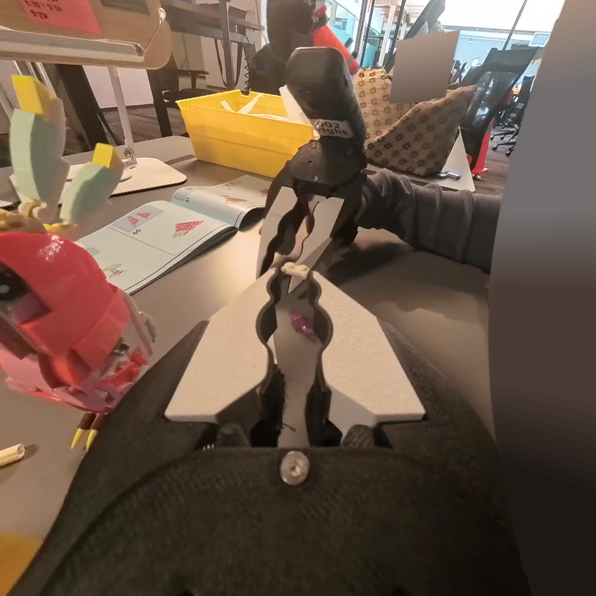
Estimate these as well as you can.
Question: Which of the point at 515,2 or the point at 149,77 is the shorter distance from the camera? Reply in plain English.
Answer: The point at 149,77 is in front.

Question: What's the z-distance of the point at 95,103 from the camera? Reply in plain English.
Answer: Around 7.1 feet.

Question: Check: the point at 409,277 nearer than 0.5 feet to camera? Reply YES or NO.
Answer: NO.

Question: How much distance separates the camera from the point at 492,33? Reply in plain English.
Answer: 13.1 feet from the camera.

